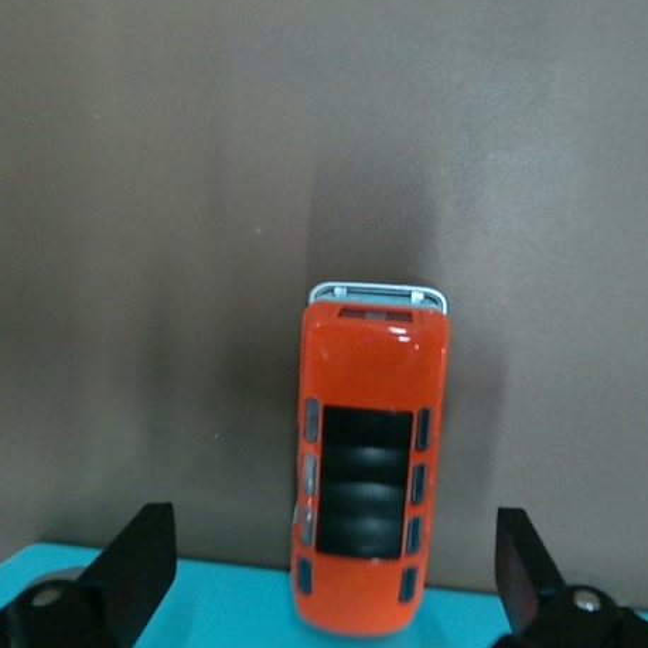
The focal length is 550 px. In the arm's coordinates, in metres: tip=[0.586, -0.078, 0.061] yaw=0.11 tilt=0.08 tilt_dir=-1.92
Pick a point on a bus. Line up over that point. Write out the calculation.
Bus: at (367, 463)
Spot straight below the gripper: (344, 502)
Offset right in the image ≈ 0.008 m
Offset up in the image ≈ 0.013 m
Image right, in the arm's axes = (cos(yaw), sin(yaw)) = (cos(0.11), sin(0.11)) = (0.994, 0.110)
Image up, in the arm's axes = (-sin(yaw), cos(yaw)) = (-0.110, 0.994)
Move = offset right × image right + offset up × image up = 0.008 × (0.994, 0.110) + 0.013 × (-0.110, 0.994) = (0.007, 0.014) m
Goal = tip + move = (0.586, -0.078) + (0.007, 0.014) = (0.593, -0.064) m
Length of the move = √(0.007² + 0.014²) = 0.016 m
Lined up to begin with (within 0.02 m)? 0.016 < 0.02, so yes
